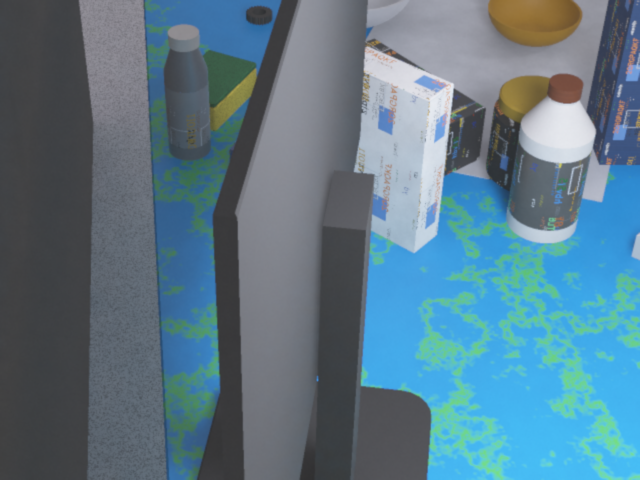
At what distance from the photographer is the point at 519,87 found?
113.8cm

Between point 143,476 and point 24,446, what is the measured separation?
0.635m

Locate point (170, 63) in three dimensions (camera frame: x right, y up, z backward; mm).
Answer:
(-145, 171, -1137)

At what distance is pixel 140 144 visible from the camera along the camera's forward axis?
2.303 metres

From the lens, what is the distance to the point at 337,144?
0.742 meters

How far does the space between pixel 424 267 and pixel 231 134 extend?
28.2 centimetres

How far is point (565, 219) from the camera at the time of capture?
43.09 inches

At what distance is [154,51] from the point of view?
136.4cm

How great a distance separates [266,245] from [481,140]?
0.782m

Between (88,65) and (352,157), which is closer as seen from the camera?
(352,157)

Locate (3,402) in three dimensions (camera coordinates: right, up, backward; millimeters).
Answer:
(-256, -132, -950)

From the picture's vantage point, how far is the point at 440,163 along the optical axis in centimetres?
105.4

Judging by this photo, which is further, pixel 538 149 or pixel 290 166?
pixel 538 149

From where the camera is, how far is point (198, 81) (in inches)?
45.04

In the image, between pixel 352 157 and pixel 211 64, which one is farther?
pixel 211 64

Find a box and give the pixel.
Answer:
(404, 147)

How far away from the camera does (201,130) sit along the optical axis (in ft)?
3.874

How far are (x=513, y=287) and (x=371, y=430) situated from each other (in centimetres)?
22.6

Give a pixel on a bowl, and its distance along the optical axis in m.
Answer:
[535, 20], 1.431 m
